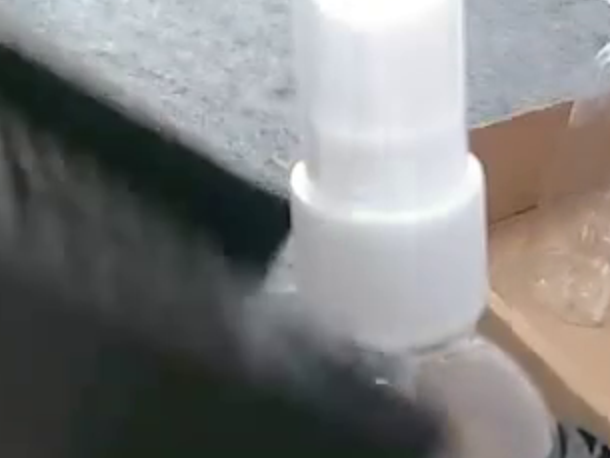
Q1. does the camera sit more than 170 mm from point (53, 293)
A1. No.

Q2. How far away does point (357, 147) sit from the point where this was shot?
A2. 87 mm.

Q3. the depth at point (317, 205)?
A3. 94 mm.

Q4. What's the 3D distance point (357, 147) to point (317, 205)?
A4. 9 mm.

